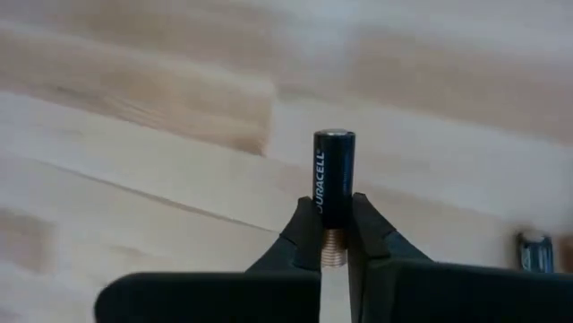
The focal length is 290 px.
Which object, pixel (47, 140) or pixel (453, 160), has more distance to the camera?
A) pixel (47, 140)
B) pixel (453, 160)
A
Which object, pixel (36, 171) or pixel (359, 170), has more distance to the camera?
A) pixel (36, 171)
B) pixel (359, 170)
A
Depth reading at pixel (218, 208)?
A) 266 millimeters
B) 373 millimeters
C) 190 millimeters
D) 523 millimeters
C
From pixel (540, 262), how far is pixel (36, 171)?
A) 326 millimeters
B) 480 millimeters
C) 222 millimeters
A
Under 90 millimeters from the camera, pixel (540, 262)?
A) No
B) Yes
A
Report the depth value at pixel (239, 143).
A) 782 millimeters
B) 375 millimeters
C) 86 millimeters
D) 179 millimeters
D
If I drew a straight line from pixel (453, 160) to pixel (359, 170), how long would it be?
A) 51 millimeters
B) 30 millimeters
A
